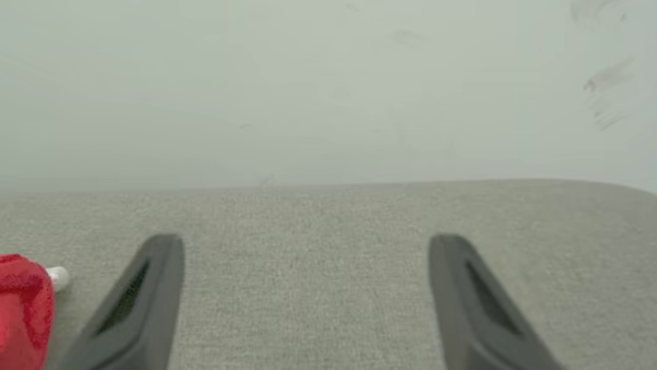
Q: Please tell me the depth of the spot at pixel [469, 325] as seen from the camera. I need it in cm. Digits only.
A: 9
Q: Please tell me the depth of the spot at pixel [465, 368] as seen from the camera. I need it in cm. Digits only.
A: 9
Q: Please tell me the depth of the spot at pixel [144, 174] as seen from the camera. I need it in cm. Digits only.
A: 66
